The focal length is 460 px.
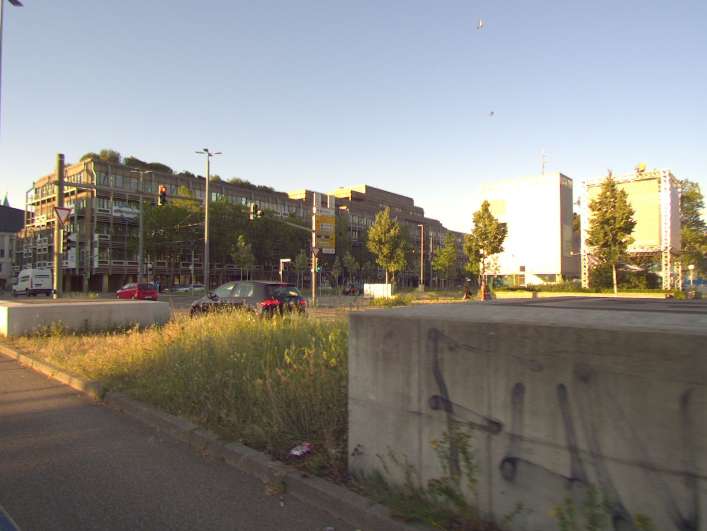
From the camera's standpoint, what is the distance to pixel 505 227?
27352mm

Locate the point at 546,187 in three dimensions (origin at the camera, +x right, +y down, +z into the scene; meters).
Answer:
(21.63, -8.49, 52.17)

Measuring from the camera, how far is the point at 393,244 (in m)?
31.4

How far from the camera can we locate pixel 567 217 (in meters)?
53.2

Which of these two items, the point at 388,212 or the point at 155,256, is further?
the point at 155,256

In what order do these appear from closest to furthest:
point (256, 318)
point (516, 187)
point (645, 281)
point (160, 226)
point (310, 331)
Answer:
point (310, 331) → point (256, 318) → point (645, 281) → point (516, 187) → point (160, 226)

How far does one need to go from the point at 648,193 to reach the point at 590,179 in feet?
12.4

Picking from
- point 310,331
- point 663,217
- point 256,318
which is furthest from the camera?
point 663,217

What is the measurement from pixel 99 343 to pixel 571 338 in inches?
493

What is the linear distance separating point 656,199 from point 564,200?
2242 centimetres

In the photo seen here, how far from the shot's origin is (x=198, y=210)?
2942 inches

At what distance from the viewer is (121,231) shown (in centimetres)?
7609

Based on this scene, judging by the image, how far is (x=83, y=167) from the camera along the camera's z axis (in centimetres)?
7189

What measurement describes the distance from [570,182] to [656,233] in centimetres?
2565

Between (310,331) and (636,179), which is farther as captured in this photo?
(636,179)

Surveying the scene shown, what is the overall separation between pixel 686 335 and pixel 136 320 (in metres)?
12.3

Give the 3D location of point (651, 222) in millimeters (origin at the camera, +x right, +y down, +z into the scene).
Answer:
(19570, -2727, 30702)

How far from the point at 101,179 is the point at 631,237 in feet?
249

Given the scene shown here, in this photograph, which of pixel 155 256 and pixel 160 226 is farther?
pixel 155 256

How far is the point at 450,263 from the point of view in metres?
60.4

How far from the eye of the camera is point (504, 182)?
55.5m

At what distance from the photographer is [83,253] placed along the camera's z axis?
6441 centimetres

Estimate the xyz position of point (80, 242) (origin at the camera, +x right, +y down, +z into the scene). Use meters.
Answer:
(-43.12, -3.53, 71.54)
